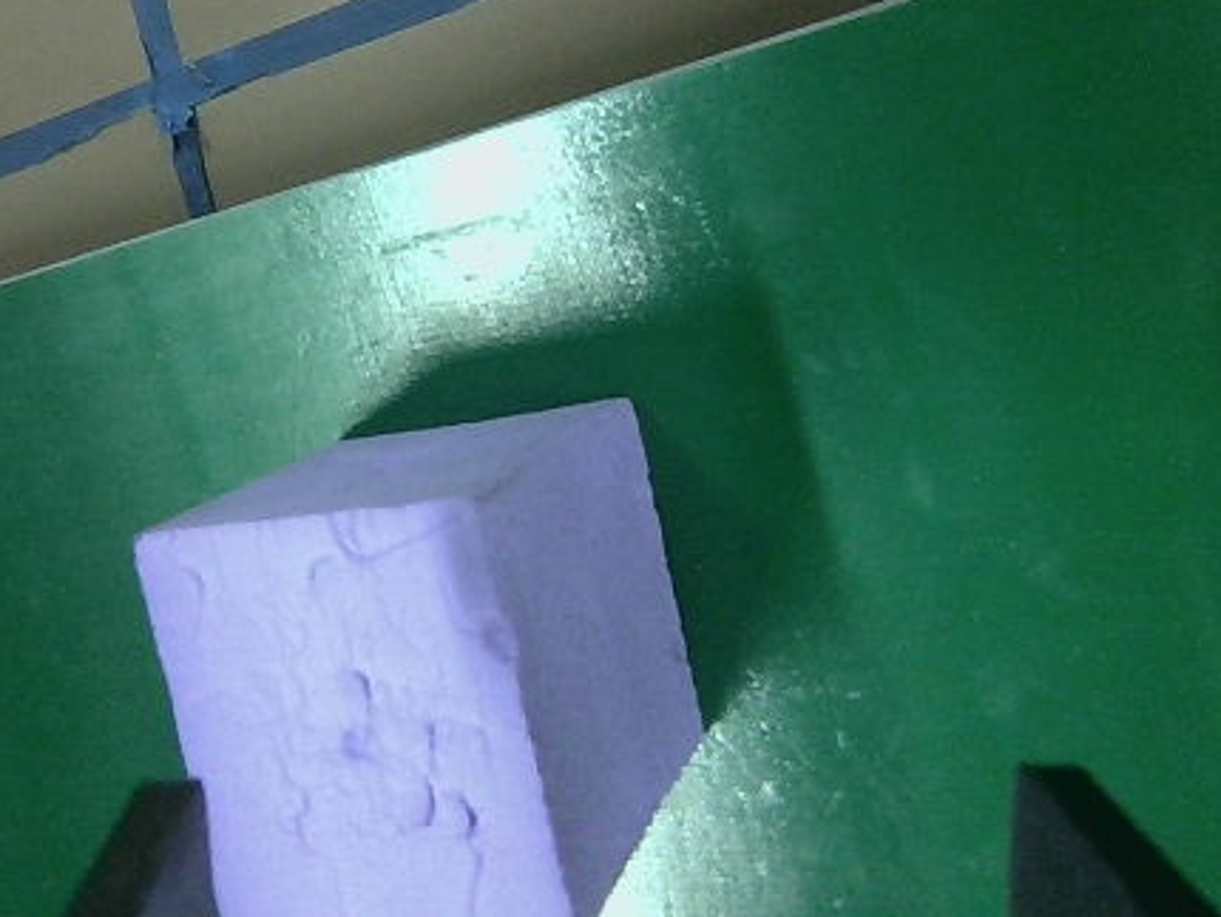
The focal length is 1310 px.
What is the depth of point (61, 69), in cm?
33.1
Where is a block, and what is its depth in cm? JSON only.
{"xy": [424, 651], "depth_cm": 16.8}
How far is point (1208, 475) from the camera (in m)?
0.185
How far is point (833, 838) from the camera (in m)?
0.213
